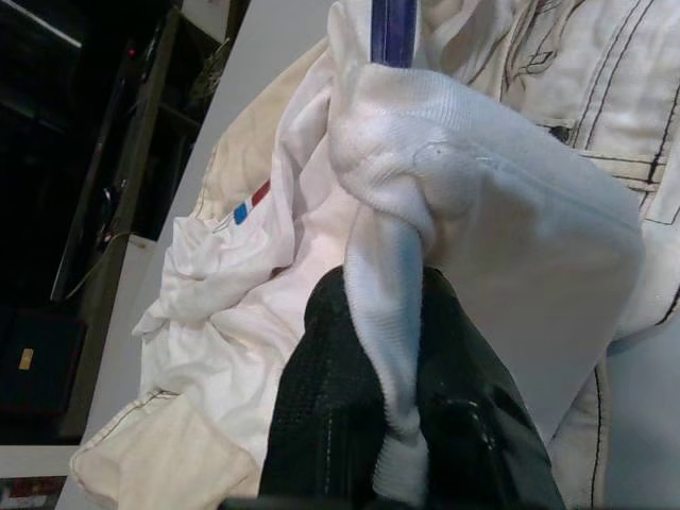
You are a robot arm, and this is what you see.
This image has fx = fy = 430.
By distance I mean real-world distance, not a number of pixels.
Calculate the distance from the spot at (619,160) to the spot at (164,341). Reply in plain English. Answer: Roughly 0.489 meters.
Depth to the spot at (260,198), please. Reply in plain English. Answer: The spot at (260,198) sits about 0.406 meters away.
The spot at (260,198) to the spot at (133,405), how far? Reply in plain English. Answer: The distance is about 0.255 meters.
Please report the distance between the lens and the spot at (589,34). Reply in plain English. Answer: It's about 0.195 meters away.
